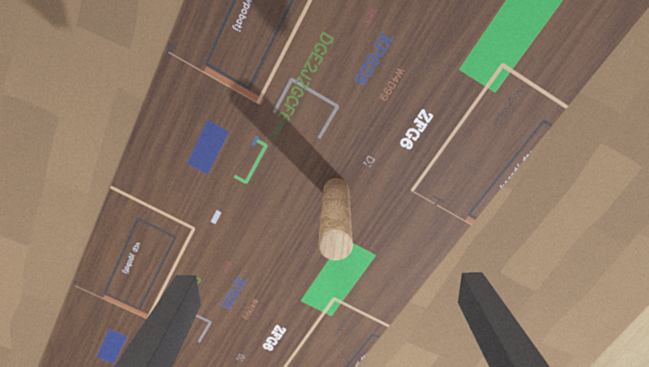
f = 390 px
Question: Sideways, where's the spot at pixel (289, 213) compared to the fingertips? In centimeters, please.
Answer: left 3 cm

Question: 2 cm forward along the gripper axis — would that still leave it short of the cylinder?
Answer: yes

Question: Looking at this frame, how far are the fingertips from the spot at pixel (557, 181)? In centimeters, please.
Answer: 20 cm

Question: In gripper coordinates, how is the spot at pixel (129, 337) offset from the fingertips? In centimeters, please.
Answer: left 17 cm / down 14 cm / forward 12 cm

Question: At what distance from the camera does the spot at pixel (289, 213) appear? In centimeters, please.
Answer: 28 cm

